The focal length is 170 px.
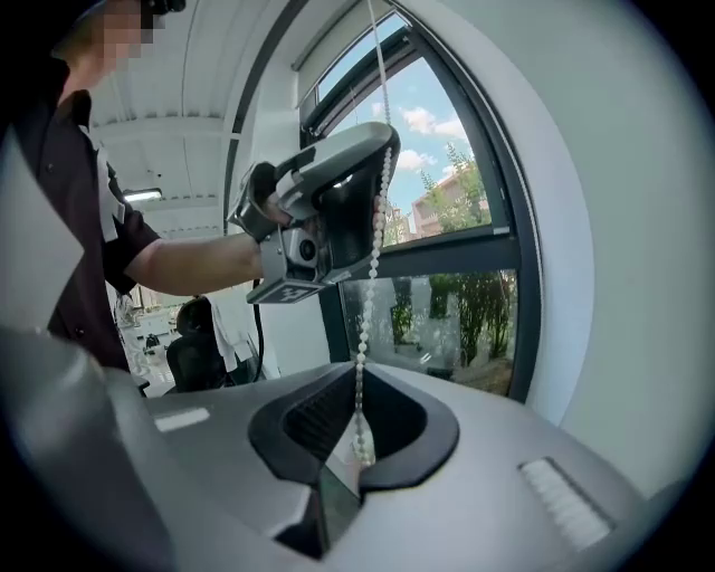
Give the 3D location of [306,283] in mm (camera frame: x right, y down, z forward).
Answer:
(-51, 0, 148)

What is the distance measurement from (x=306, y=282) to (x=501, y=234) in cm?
36.4

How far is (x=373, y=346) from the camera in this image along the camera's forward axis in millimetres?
751

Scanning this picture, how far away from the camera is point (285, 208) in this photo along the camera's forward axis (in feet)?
0.43

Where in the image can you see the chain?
[374,258]

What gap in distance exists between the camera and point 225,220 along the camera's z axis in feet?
9.65

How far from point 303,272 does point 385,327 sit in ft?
1.95

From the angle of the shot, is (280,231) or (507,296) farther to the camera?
(507,296)

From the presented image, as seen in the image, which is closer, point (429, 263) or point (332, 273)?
point (332, 273)

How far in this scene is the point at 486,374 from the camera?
0.42 m

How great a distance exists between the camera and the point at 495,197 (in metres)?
0.26

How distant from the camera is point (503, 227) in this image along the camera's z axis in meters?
0.27

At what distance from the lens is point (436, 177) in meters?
0.46

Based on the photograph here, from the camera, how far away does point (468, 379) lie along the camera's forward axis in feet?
1.51

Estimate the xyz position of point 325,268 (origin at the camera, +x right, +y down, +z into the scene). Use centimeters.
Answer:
(-3.7, -1.4, 16.2)

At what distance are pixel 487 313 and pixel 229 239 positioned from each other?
578mm

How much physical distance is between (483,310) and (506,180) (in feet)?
1.10
